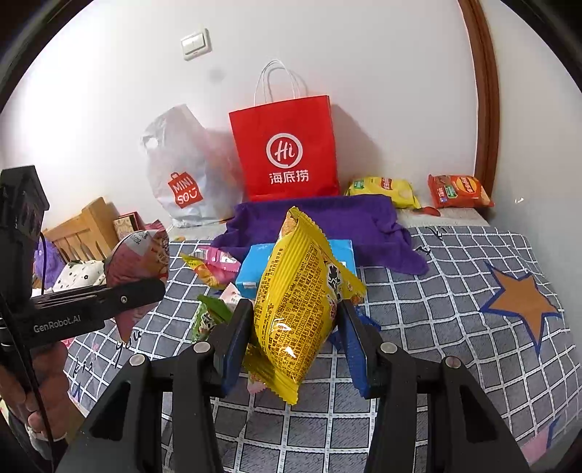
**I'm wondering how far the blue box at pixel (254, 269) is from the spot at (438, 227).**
36cm

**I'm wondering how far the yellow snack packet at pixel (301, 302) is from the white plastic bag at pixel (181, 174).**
52cm

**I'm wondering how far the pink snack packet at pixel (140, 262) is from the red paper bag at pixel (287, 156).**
42cm

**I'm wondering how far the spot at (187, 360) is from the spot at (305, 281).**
6cm

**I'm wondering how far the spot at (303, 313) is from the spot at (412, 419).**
6cm

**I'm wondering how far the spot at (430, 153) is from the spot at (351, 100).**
26cm

